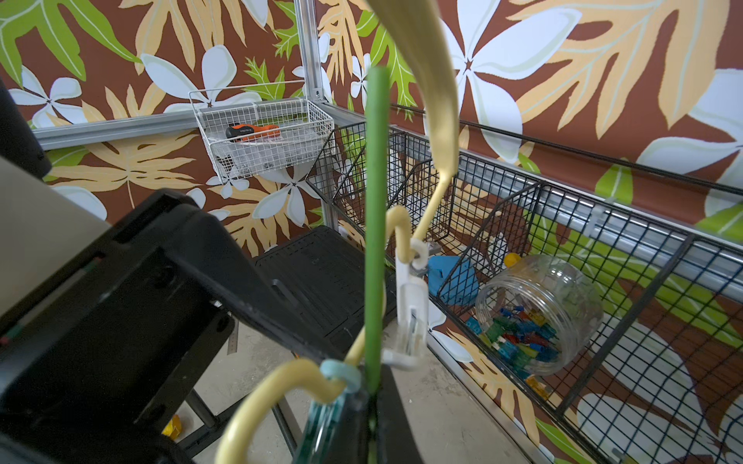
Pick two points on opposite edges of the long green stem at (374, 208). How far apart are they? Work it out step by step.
Physical size ≈ 8.1 cm
Edge pixels: (370, 392), (378, 67)
Apparent size = √((378 - 370)² + (392 - 67)²) = 325 px
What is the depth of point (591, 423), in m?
0.35
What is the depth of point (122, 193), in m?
0.57
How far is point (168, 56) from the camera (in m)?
0.52
